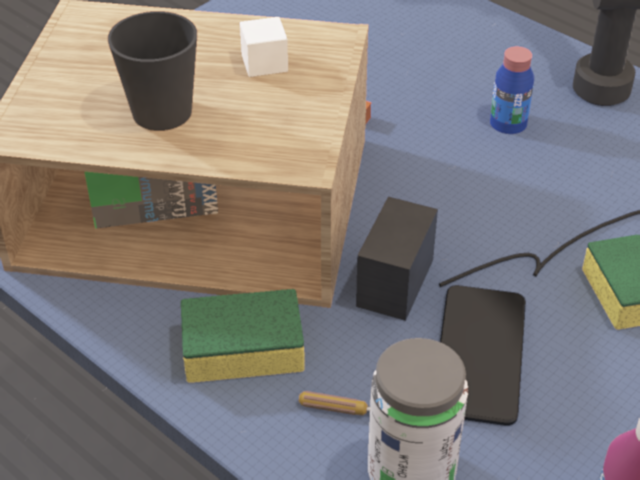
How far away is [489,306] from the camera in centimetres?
109.2

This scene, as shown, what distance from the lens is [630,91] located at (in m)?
1.334

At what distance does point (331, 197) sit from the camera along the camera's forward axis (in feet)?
3.293

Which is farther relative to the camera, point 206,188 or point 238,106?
point 206,188

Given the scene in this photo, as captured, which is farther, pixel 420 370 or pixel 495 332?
pixel 495 332

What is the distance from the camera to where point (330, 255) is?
1052 mm

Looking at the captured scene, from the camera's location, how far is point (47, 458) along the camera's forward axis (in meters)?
2.112

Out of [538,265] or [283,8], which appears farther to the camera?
[283,8]

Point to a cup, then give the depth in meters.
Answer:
(156, 80), 1.004 meters

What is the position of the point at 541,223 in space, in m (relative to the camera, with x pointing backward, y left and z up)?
(-1.189, -0.233, 0.017)

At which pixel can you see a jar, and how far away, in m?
(416, 412), 0.853 m

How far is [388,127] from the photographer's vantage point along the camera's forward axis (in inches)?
51.43

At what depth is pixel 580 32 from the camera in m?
3.127

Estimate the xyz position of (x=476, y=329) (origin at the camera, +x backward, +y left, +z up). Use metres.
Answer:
(-1.071, -0.149, -0.085)

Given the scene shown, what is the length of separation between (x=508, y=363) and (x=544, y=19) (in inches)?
90.67

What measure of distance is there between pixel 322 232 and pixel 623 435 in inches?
13.05

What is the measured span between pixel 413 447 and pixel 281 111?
0.363 m

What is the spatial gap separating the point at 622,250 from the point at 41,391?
1.435m

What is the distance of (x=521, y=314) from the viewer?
42.70 inches
